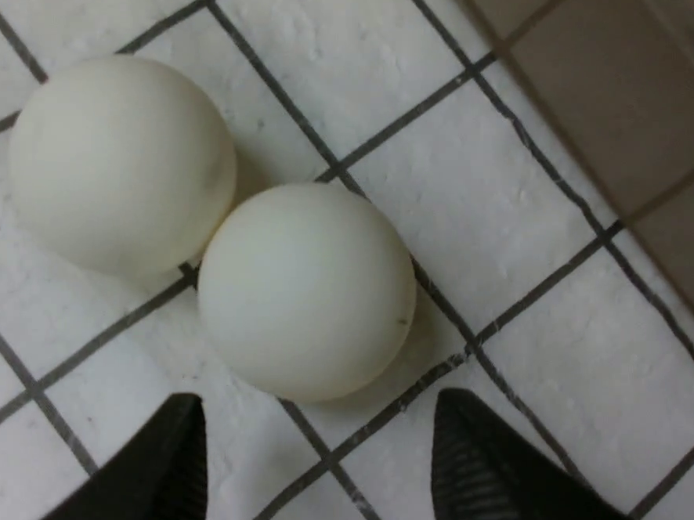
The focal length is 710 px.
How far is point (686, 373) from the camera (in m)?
0.16
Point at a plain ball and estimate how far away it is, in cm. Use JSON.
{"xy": [305, 272], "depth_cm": 11.7}
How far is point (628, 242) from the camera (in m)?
0.16
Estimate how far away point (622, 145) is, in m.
0.13
